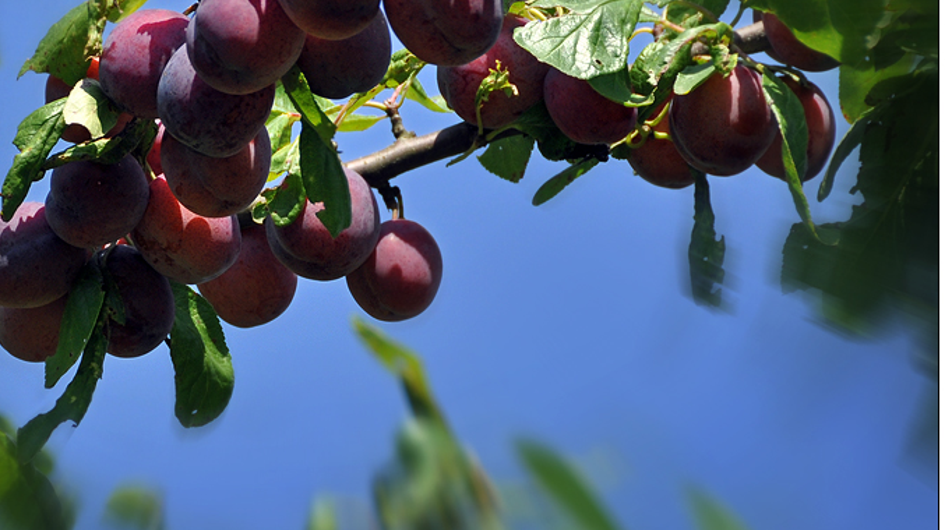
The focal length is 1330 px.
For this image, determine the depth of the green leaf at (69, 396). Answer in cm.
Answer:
approx. 44.9 centimetres
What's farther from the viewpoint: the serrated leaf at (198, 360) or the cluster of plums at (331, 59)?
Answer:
the serrated leaf
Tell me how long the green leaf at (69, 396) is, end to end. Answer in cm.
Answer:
approx. 5.8 centimetres
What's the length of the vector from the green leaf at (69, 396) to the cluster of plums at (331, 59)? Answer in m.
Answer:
approx. 0.146 metres
